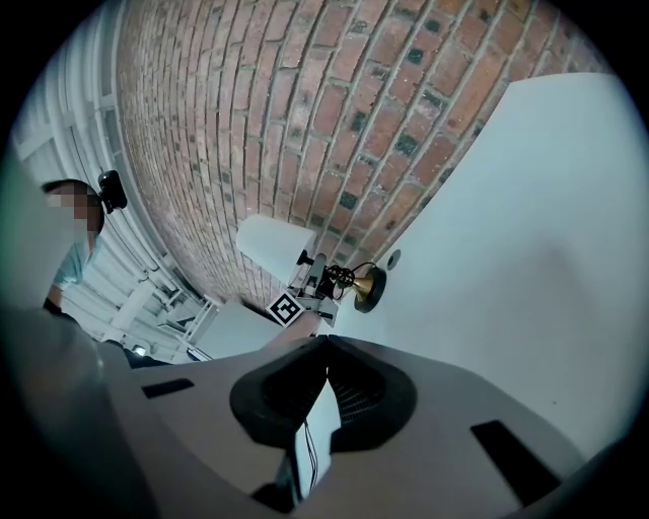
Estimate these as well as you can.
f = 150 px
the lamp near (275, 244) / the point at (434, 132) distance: 40.9 centimetres.
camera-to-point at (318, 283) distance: 36.2 centimetres.
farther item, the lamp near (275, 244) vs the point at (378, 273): The point at (378, 273).
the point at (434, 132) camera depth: 20.8 centimetres.
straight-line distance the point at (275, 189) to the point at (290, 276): 26.8 centimetres.
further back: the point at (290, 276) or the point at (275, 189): The point at (275, 189).
